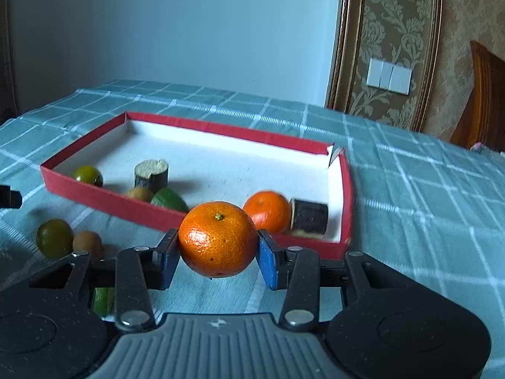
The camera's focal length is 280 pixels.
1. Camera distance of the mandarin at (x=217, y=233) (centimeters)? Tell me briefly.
Approximately 11.3 cm.
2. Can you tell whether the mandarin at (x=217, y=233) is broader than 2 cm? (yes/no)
yes
